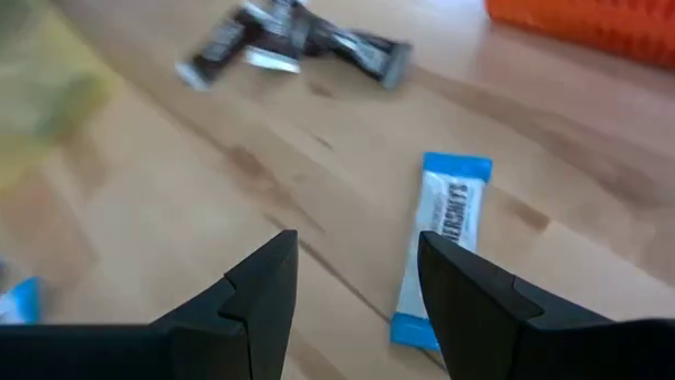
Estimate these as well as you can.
the depth at the blue-and-white bar seen at [450, 205]? Round it. Say it as you would aloud.
seventeen centimetres
What's the z-distance of the spot at [525, 227] from the camera? Round it. Say it as you would aloud.
seventeen centimetres
between the spot at [360, 191] and the spot at [476, 328] which is further from camera
the spot at [360, 191]
